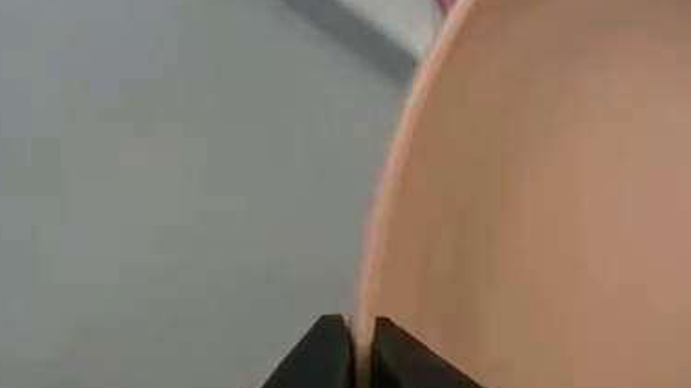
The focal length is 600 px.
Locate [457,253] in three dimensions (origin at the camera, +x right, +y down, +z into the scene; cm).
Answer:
(2.4, 1.3, 13.1)

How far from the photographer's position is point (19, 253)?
241 mm

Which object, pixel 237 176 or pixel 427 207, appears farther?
pixel 237 176

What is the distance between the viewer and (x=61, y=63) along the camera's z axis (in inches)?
11.73

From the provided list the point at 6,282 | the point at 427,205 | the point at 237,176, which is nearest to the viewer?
the point at 427,205

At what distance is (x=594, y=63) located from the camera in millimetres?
148

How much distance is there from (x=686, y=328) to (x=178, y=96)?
0.27 meters

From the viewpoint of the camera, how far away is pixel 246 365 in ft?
0.89

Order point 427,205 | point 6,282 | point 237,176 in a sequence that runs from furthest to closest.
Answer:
point 237,176 > point 6,282 > point 427,205

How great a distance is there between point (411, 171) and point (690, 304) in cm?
9.3

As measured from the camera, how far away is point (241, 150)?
335 mm

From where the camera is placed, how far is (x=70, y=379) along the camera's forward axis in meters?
0.23

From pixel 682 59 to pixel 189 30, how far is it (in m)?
0.28

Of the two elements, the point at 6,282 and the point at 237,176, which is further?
the point at 237,176

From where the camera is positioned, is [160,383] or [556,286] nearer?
[556,286]

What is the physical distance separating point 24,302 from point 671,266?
230 millimetres

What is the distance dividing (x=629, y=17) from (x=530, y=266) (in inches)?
2.56

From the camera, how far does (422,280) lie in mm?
125

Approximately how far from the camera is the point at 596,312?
150mm

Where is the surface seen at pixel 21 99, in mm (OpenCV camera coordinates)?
(-156, -45, 276)

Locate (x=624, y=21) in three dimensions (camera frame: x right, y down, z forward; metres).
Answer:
(0.067, -0.041, 0.151)

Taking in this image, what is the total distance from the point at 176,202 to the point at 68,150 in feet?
0.18

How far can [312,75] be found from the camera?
408 millimetres
